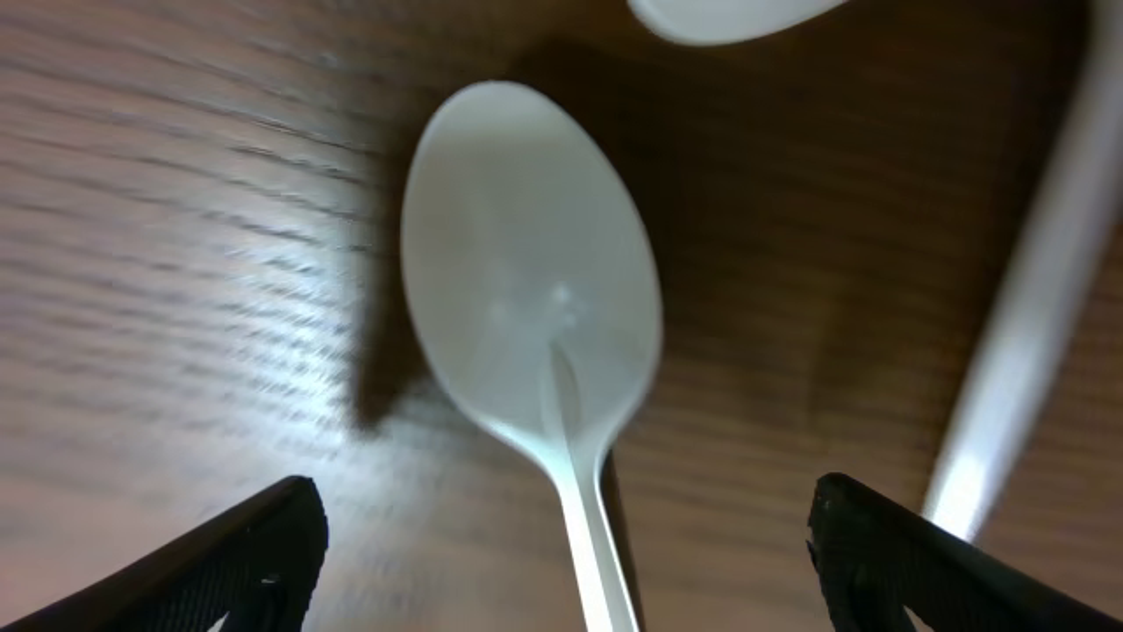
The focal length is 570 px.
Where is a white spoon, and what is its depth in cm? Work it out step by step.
Pixel: (532, 280)
Opposite edges: (443, 386), (662, 331)
Size in pixels = √((662 − 443)² + (386 − 331)²) = 226 px
Actual size ≈ 4.3 cm
Depth = focal length × actual size / size in pixels = 570 × 4.3 / 226 = 10.8 cm
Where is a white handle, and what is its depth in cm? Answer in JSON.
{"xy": [1029, 301], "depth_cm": 10.6}
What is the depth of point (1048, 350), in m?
0.111
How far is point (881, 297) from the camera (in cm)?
10.5
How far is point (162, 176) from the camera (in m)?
0.092
